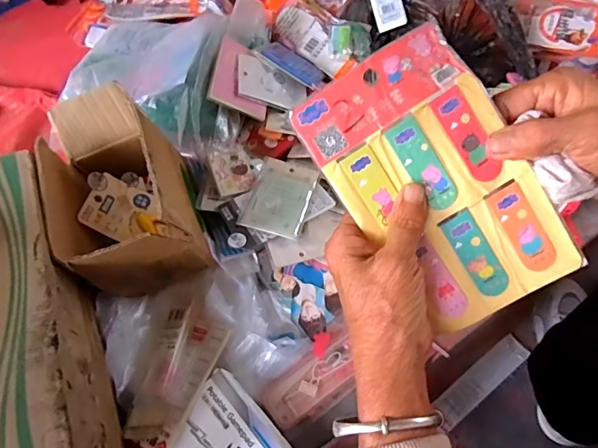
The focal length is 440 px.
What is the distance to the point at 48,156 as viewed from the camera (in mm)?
533

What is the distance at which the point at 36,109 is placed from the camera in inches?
29.94

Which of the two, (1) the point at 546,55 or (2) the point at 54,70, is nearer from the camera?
(1) the point at 546,55

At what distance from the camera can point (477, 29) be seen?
0.68 metres

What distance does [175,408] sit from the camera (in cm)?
49.3

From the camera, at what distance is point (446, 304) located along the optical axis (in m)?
0.28

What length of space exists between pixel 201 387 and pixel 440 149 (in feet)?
1.28

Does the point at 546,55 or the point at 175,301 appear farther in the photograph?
the point at 546,55

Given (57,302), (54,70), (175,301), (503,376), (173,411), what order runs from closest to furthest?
(57,302) < (173,411) < (175,301) < (503,376) < (54,70)

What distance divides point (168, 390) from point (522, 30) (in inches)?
28.51

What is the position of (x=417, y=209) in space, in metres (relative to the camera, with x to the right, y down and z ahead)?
(0.070, -0.008, 0.258)

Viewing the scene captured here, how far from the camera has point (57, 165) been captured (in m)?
0.54

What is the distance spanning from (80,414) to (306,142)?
324 millimetres

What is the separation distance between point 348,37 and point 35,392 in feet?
2.09

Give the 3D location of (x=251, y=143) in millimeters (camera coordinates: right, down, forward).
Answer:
(-72, -125, 680)

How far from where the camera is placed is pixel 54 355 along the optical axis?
0.40 meters

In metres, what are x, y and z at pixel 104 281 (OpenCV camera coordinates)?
(-0.228, 0.068, 0.516)

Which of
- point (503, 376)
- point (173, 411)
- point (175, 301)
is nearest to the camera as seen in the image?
point (173, 411)

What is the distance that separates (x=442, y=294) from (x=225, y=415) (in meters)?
0.32

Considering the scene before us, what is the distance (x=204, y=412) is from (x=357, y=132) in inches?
15.02

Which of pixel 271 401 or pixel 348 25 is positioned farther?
pixel 348 25

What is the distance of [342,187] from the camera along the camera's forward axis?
268 mm

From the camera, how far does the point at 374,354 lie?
0.794 ft
